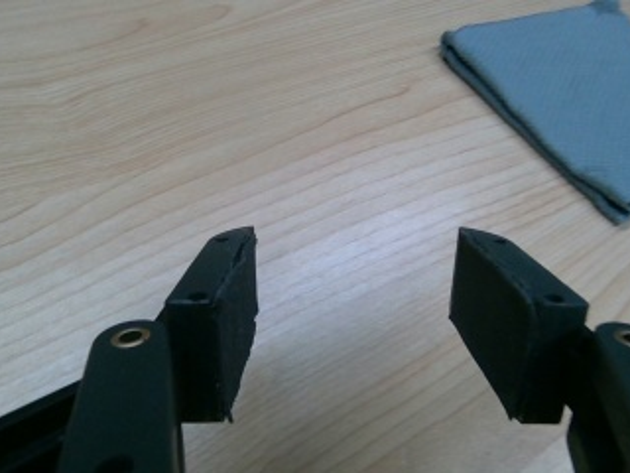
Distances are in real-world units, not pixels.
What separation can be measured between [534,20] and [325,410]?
236 millimetres

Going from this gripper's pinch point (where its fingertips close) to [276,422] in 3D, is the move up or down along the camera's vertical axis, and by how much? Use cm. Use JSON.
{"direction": "down", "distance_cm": 4.1}

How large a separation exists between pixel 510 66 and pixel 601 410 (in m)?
0.19

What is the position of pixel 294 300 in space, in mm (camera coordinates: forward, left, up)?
(131, 6, -20)

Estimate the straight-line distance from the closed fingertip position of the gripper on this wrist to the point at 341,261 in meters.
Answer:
0.03

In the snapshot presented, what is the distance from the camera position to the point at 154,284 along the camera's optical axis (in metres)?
0.13

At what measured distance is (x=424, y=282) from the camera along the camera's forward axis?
0.14 m

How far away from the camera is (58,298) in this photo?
0.12 meters

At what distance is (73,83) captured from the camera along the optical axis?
0.582 ft

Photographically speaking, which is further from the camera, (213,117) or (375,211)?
(213,117)

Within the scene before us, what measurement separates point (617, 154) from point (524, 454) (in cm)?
13.6

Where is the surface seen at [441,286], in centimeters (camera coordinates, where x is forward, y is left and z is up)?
(13.9, -4.1, -1.6)

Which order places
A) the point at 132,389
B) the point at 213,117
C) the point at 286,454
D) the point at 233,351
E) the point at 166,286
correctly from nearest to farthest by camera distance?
1. the point at 132,389
2. the point at 233,351
3. the point at 286,454
4. the point at 166,286
5. the point at 213,117

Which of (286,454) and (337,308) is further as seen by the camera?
(337,308)

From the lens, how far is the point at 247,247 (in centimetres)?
8.4

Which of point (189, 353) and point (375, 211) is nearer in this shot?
point (189, 353)

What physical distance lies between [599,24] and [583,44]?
2.9 cm

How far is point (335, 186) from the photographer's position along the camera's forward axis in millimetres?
159

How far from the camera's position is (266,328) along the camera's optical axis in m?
0.12

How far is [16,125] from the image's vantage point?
16.1 centimetres

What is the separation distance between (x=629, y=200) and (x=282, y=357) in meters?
0.14

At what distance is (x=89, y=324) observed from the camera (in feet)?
0.40

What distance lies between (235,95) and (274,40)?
46 mm

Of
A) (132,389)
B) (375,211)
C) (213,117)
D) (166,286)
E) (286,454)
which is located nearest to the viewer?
(132,389)

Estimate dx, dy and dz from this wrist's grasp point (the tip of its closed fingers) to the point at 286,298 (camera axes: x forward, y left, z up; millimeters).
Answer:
(18, 18, -11)

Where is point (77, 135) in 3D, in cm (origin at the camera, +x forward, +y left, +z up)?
(16.1, 9.0, 3.8)

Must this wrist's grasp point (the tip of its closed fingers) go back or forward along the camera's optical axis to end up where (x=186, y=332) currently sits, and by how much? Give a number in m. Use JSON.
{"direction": "back", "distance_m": 0.049}
